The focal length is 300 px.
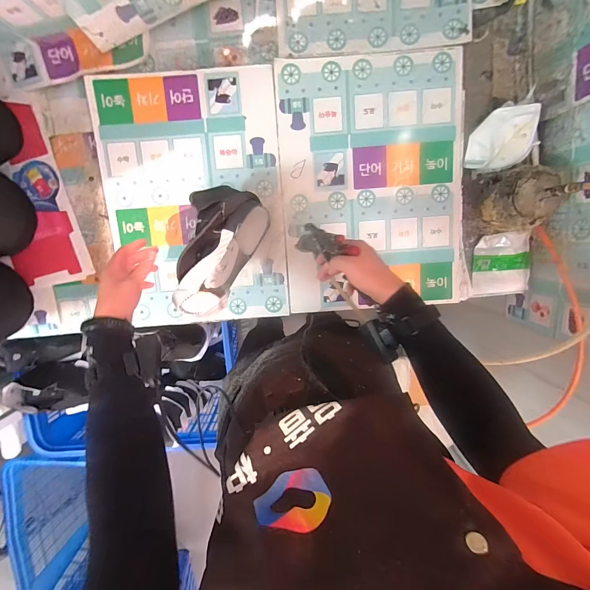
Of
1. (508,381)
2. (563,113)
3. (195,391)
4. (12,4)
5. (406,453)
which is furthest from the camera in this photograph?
(195,391)

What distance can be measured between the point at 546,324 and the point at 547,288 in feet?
0.28

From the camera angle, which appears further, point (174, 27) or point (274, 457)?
point (174, 27)

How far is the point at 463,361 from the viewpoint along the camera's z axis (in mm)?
429

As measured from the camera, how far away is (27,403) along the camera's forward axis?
104.9 centimetres

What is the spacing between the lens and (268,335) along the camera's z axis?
1186mm

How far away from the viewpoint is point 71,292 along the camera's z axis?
0.73 m

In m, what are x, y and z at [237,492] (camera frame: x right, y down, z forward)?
(-0.063, 0.216, 0.331)

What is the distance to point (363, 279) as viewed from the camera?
44.9 cm

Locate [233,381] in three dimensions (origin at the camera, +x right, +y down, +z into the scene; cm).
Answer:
(-14.0, 19.8, 69.5)

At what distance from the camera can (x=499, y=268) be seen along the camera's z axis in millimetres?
702

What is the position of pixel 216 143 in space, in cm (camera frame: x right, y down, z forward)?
(-17.0, -33.0, 65.8)

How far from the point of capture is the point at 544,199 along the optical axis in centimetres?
54.9

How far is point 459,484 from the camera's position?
238 mm

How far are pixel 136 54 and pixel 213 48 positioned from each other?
15.9cm

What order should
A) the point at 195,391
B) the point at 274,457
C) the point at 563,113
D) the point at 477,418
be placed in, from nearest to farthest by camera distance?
the point at 274,457, the point at 477,418, the point at 563,113, the point at 195,391

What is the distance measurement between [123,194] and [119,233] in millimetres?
88

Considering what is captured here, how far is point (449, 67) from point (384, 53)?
13.9 centimetres

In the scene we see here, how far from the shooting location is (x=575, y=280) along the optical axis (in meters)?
0.59

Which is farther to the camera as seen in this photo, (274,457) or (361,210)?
(361,210)

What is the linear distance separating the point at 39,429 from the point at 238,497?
1.35m

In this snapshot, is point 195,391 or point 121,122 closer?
point 121,122

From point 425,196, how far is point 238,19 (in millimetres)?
541
